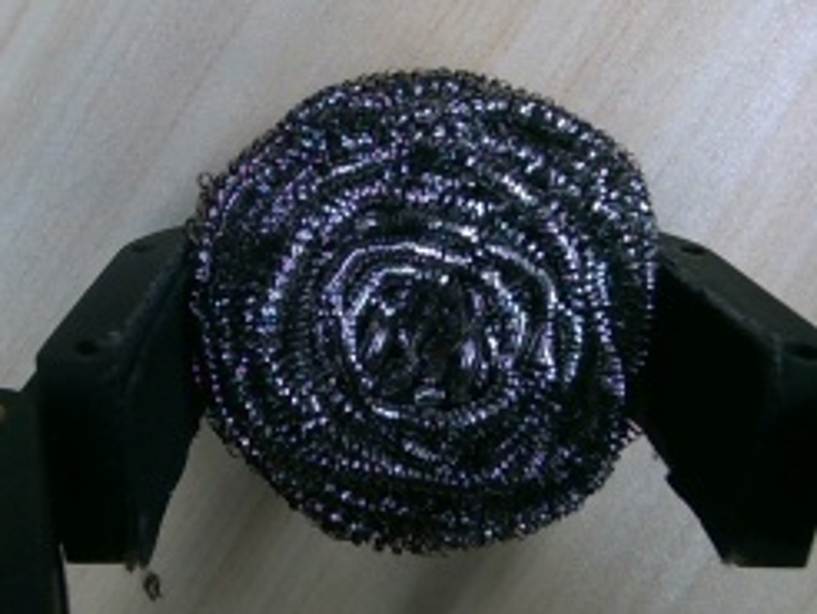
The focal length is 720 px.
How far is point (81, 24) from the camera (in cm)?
11.9
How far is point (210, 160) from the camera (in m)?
0.12
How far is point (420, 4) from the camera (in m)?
0.12
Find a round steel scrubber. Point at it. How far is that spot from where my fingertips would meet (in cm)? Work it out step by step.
Where the fingertips would meet: at (407, 280), depth ≈ 11.4 cm
Round steel scrubber: at (426, 230), depth ≈ 8.1 cm
Ahead = object depth - fingertip depth = 8.1 - 11.4 = -3.3 cm
Right of the fingertips ≈ -0.1 cm
Down from the fingertips ≈ -0.8 cm
Total distance = sqrt(ahead^2 + right^2 + down^2) = sqrt((-3.3)^2 + (-0.1)^2 + (-0.8)^2) = 3.4 cm
